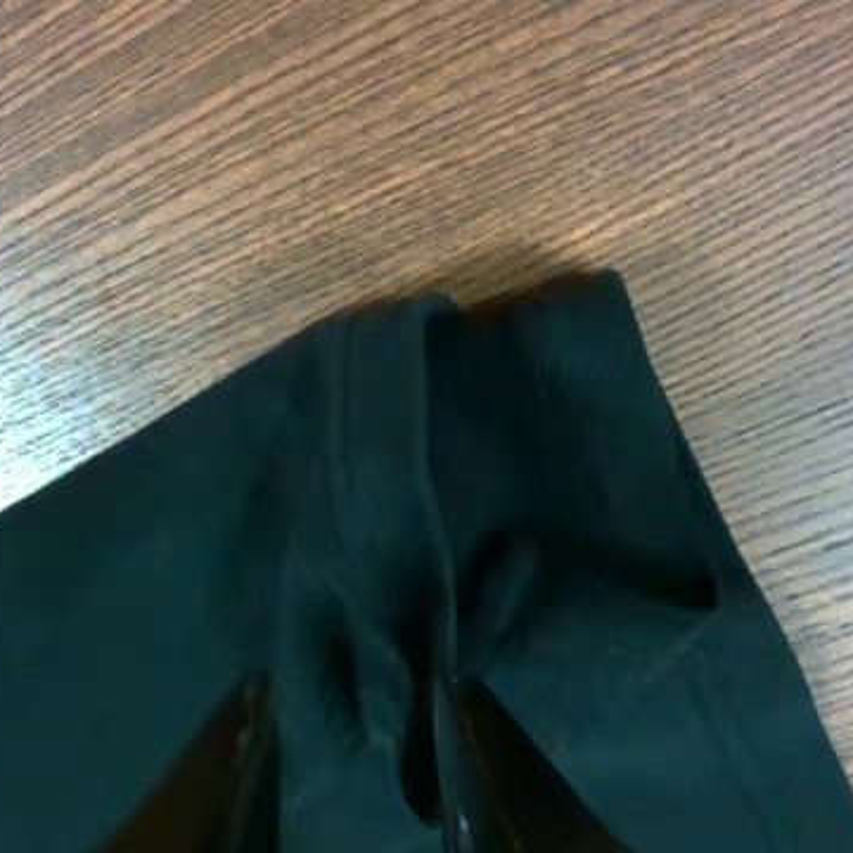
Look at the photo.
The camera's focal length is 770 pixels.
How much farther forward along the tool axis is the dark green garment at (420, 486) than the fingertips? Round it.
Around 5 centimetres forward.
